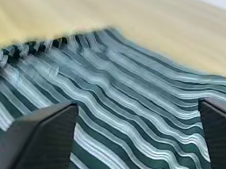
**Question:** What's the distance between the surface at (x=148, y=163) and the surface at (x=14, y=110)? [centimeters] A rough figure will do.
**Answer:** about 12 centimetres

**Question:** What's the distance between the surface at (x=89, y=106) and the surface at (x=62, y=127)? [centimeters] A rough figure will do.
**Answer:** about 14 centimetres

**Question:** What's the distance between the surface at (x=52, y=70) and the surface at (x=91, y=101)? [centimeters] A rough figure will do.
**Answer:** about 7 centimetres

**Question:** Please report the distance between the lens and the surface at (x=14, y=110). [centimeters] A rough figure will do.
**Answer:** about 22 centimetres

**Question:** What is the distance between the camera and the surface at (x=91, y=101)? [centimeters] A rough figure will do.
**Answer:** about 24 centimetres

